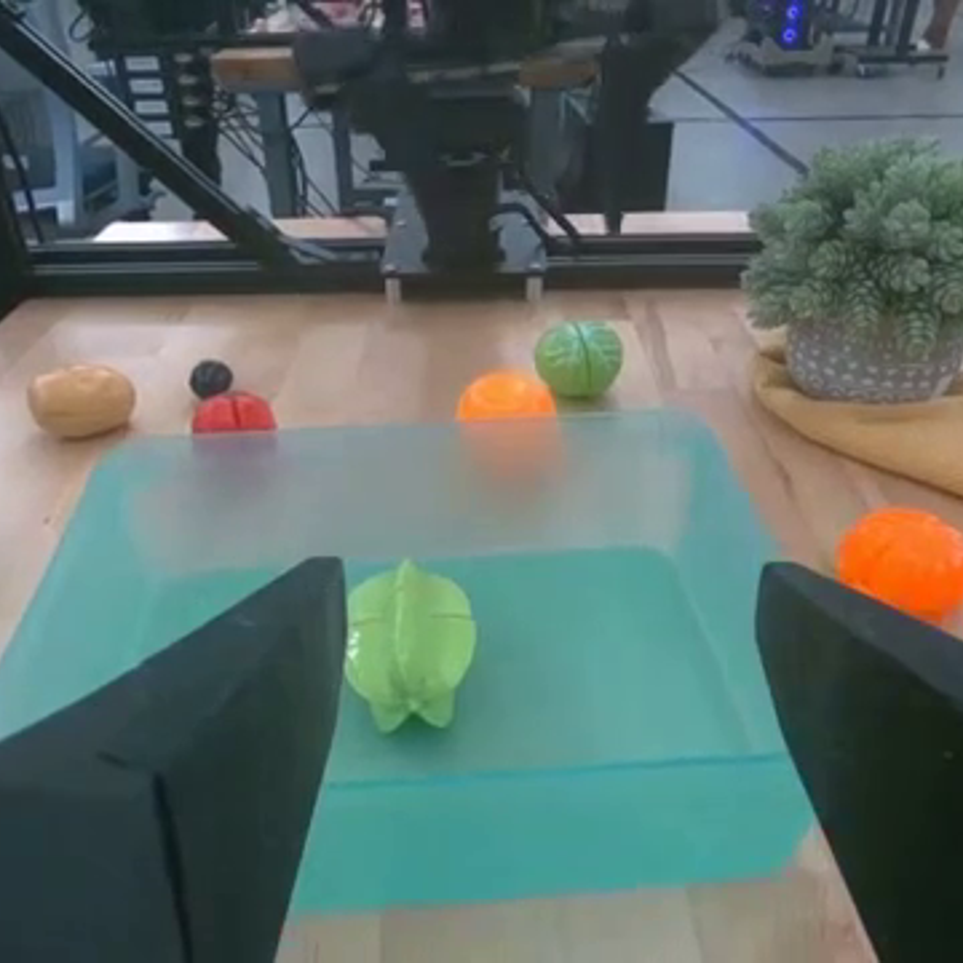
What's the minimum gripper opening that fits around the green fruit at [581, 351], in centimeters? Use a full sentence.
The real-world width of the green fruit at [581, 351] is close to 5 cm.
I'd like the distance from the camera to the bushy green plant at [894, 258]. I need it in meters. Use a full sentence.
The z-distance from the camera to the bushy green plant at [894, 258] is 0.42 m.
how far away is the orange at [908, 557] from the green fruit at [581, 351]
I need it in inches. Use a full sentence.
The direct distance between the green fruit at [581, 351] and the orange at [908, 557] works out to 9 in.
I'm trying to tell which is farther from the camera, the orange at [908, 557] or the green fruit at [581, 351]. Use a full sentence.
Comparing the green fruit at [581, 351] and the orange at [908, 557], the more distant object is the green fruit.
